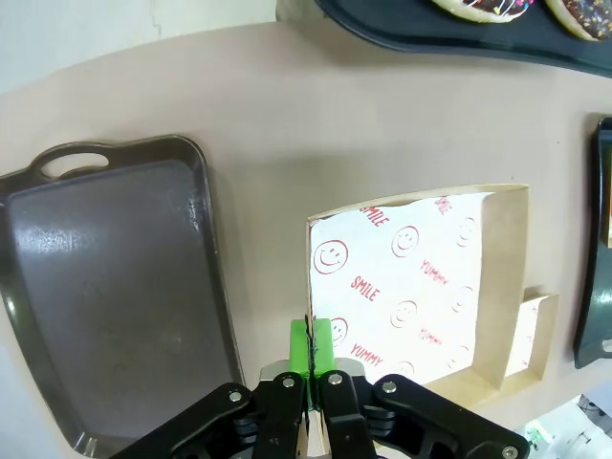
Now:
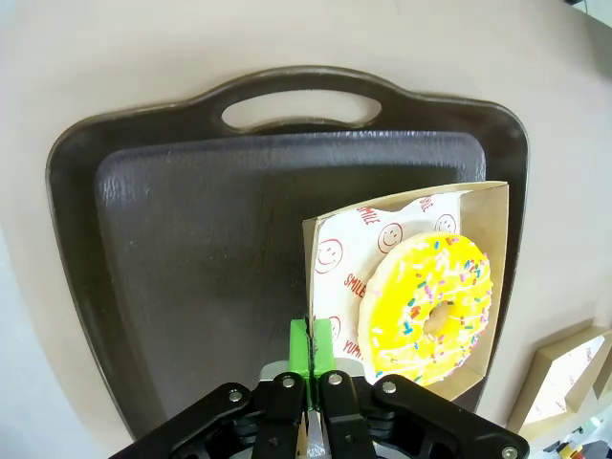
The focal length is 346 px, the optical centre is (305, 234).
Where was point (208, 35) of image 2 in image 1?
[42, 130]
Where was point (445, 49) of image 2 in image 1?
[157, 105]
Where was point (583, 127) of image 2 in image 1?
[318, 125]
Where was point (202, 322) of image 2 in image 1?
[53, 286]
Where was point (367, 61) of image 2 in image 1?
[110, 128]
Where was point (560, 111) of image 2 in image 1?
[279, 119]
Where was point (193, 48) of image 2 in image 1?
[37, 138]
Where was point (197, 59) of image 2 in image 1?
[38, 144]
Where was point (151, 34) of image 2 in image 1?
[21, 133]
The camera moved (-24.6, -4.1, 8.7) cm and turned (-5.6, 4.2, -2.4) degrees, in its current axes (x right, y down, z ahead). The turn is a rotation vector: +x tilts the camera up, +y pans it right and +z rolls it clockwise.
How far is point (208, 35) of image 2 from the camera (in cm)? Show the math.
Same point in image 1: (42, 130)
Lens distortion: too large to triangulate
Depth ≈ 16.5 cm
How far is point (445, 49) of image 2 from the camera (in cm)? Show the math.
Same point in image 1: (157, 105)
Lens distortion: too large to triangulate
Depth ≈ 18.6 cm
